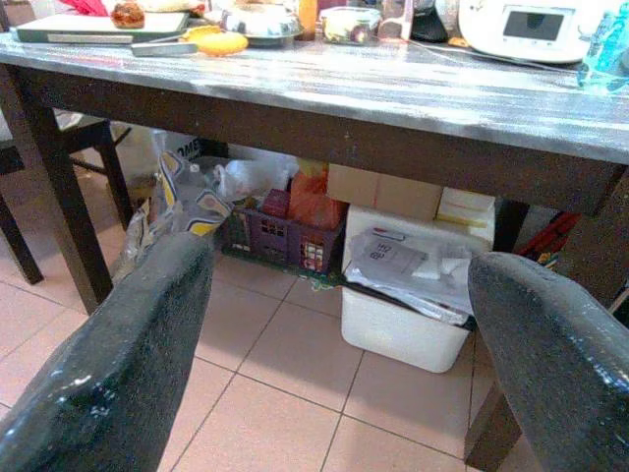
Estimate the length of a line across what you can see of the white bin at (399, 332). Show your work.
True size ~ 28.8 cm
Edge pixels: (342, 313), (458, 353)
Size in the image = sqrt((458 - 342)**2 + (353 - 313)**2) = 123 px
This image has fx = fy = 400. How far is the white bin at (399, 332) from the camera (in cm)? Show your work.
Depth = focal length * true size / size in the image = 400 * 28.8 / 123 = 93.7 cm
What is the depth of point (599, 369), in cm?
6.1
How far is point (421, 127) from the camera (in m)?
0.462
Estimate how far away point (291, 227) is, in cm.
122.3
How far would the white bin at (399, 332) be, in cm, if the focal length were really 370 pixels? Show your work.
Depth = focal length * true size / size in the image = 370 * 28.8 / 123 = 86.6 cm
